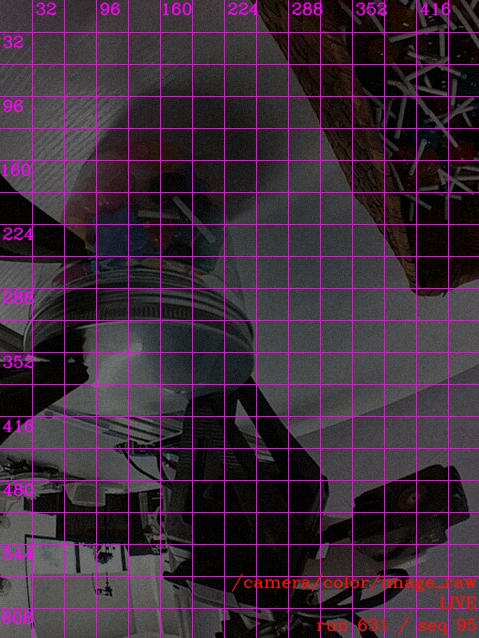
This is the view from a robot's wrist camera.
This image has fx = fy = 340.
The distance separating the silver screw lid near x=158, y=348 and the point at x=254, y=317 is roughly 0.172 m.
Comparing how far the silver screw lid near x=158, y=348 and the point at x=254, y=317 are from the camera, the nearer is the silver screw lid near x=158, y=348.
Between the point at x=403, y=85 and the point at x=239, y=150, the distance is 0.086 m.
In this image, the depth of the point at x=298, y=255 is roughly 0.223 m.
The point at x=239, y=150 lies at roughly 0.157 m from the camera.
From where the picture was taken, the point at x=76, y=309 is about 0.088 m away.
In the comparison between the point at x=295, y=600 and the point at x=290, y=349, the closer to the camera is the point at x=295, y=600.
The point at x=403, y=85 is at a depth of 0.116 m.
